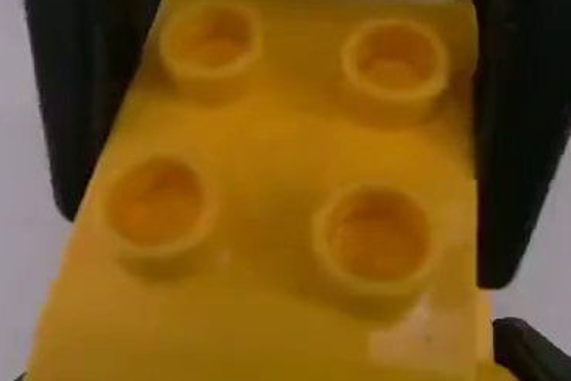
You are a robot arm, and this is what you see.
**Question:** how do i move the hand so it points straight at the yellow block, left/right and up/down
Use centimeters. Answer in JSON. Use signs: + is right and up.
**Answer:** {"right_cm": -0.3, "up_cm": 3.8}

